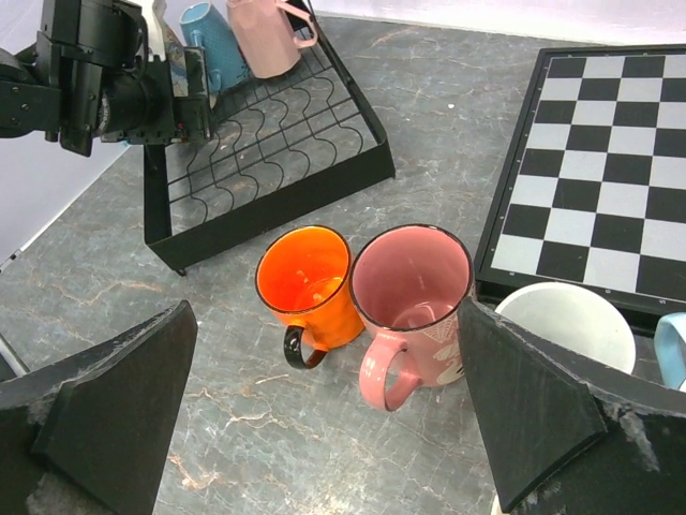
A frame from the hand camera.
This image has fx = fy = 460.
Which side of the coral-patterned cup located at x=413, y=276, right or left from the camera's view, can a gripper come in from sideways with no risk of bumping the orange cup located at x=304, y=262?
right

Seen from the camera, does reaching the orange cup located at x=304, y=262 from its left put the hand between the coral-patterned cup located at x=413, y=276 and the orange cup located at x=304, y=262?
no

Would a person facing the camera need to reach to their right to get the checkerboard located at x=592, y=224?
no

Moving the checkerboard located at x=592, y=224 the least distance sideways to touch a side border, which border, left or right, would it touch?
right

